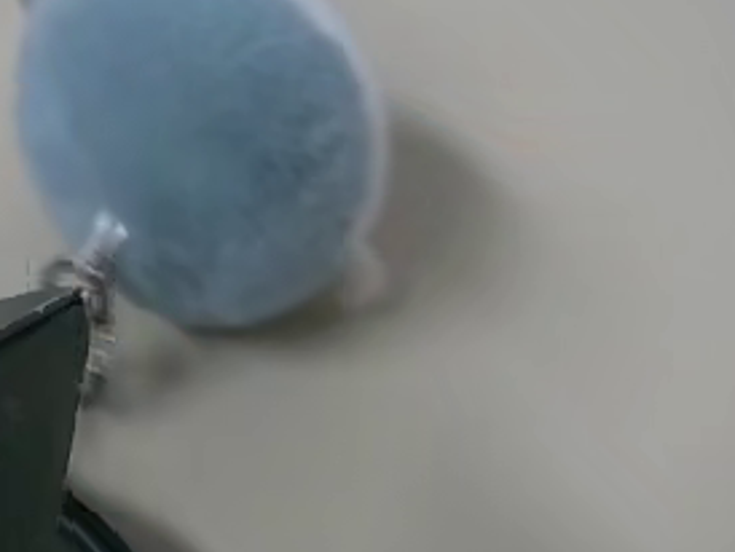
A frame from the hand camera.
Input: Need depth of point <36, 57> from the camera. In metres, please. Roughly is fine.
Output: 0.20m
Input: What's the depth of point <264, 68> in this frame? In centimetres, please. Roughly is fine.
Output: 20cm
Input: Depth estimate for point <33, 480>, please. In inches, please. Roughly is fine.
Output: 3in
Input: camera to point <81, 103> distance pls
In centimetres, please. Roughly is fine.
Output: 20cm
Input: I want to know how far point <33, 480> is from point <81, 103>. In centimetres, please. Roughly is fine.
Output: 12cm
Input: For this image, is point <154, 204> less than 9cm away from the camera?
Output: no
